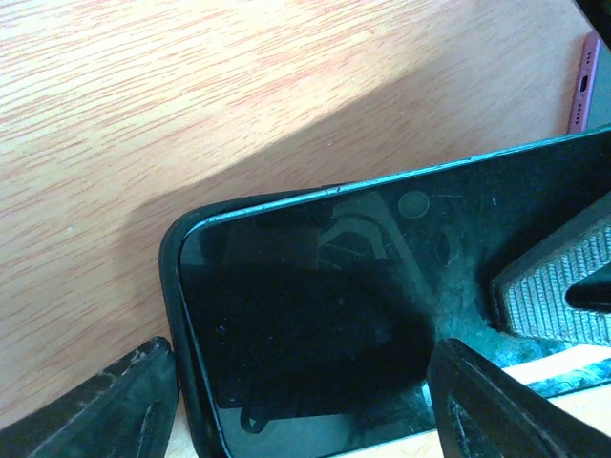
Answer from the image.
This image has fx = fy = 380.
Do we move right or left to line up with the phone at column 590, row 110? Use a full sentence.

To reach the phone at column 590, row 110, the hand has to go right.

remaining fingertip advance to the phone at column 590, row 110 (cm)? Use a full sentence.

The approach depth from the fingertips to the phone at column 590, row 110 is about 11.8 centimetres.

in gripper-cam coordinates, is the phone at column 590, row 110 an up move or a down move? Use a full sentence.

To line up on the phone at column 590, row 110, the camera view shows the gripper should go up.

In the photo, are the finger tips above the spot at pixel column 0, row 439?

Yes.

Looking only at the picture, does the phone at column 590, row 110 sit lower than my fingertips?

No.

